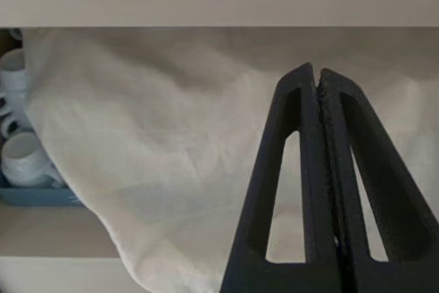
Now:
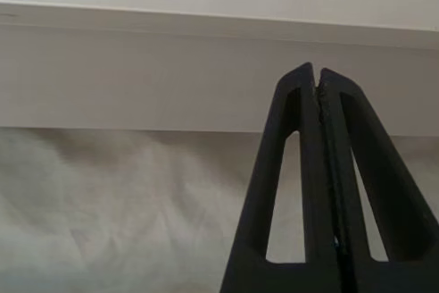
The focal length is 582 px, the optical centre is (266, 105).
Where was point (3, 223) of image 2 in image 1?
[134, 143]
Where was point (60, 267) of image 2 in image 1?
[180, 182]
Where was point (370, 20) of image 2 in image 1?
out of view
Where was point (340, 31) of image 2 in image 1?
out of view
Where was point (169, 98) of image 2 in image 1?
out of view
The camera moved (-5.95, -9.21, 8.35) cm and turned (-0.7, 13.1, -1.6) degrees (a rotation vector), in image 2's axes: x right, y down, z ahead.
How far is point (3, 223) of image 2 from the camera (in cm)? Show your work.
In image 1: (134, 143)
Lens distortion: small
With the camera's turn undone = (134, 143) rotated by (0.7, -13.1, 1.6) degrees = (-17, 133)
Disparity in y = 133 - 223 = -90 px
Pixels from centre = 133 - 105 = 28 px
Depth = (focal length * move down - pixels from centre * move ahead) / disparity = (582 * (-9.21) - 28 * 8.35) / (-90) = (-5360.22 - 233.8) / (-90) = -5594.02 / (-90) = 62.2 cm
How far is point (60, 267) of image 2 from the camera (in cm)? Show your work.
In image 1: (180, 182)
Lens distortion: small
With the camera's turn undone = (180, 182) rotated by (0.7, -13.1, 1.6) degrees = (35, 175)
Disparity in y = 175 - 267 = -92 px
Pixels from centre = 175 - 105 = 70 px
Depth = (focal length * move down - pixels from centre * move ahead) / disparity = (582 * (-9.21) - 70 * 8.35) / (-92) = (-5360.22 - 584.5) / (-92) = -5944.72 / (-92) = 64.6 cm
